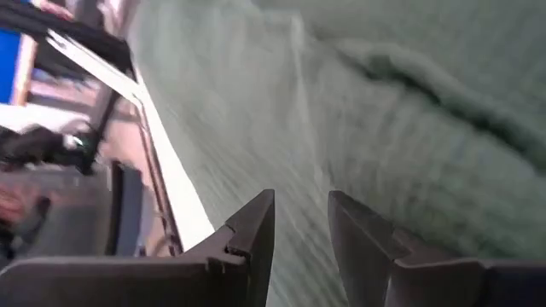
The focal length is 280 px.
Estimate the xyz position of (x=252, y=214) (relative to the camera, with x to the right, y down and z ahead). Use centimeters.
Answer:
(-0.6, 1.7, 8.1)

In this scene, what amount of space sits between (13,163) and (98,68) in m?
0.265

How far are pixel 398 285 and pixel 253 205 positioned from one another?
1.81 inches

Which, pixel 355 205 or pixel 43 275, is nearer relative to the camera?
pixel 43 275

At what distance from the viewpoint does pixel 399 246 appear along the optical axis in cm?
6.3

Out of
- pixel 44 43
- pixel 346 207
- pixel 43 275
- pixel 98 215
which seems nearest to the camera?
pixel 43 275

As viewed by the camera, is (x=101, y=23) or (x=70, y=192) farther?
(x=70, y=192)

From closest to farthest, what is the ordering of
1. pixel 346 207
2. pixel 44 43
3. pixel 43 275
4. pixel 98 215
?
pixel 43 275, pixel 346 207, pixel 44 43, pixel 98 215

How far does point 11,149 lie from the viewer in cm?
47.8

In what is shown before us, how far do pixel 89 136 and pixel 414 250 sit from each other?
0.636m

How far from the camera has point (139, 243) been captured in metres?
1.351

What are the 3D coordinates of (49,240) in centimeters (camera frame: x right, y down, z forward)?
(-113.9, 43.4, 138.9)

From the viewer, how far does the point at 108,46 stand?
44.2cm

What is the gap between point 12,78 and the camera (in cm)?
176.8

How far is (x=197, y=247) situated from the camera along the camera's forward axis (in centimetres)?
6.3

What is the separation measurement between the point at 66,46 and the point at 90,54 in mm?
33

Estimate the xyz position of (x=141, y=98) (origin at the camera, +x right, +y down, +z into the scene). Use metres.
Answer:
(-0.191, -0.081, 0.396)

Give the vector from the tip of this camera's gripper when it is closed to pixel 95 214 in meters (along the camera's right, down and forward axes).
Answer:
(-0.936, 0.292, 1.315)

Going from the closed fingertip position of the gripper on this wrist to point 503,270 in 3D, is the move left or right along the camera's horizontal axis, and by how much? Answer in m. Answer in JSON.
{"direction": "right", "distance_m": 0.018}

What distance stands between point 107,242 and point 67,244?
338 mm

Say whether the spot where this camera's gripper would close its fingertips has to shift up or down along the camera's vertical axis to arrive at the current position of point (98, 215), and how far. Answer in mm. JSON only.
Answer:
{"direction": "down", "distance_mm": 291}

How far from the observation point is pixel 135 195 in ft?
4.432

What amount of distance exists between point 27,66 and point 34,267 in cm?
240.9

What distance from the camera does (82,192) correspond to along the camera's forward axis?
1.511 m

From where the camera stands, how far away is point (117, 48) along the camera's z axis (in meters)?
0.447

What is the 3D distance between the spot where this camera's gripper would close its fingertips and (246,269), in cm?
5.7

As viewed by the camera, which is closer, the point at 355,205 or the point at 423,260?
the point at 423,260
